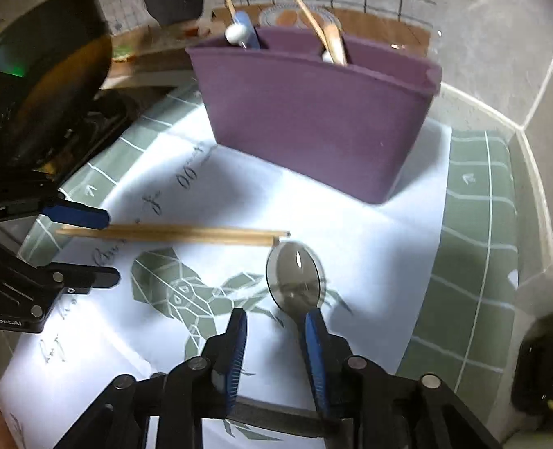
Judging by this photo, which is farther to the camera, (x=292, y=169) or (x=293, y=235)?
(x=292, y=169)

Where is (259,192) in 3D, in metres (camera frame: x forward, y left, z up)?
(0.205, 0.014, 0.026)

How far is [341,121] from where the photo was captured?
0.479 ft

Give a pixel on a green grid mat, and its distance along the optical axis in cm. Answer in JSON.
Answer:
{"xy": [477, 259], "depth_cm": 15.3}

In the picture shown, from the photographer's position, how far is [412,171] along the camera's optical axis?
8.26 inches

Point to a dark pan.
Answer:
(52, 75)

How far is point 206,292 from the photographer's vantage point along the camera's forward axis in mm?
163

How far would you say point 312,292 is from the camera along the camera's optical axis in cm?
15.8

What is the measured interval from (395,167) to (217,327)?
157 mm

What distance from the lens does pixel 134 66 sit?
1.447 ft

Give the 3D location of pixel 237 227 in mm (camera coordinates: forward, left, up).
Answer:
(189, 29, -2)

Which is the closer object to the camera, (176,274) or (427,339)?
(427,339)

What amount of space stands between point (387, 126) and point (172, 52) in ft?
1.487

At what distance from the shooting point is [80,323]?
0.147 meters

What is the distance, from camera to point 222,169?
0.733ft

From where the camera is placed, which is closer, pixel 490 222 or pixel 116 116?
pixel 490 222

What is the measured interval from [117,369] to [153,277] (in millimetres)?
76

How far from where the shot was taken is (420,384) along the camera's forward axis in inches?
2.25

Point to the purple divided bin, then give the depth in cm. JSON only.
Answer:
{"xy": [318, 124], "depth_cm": 15.9}

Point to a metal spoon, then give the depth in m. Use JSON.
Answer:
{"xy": [295, 275], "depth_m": 0.165}

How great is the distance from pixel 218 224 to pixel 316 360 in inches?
5.30
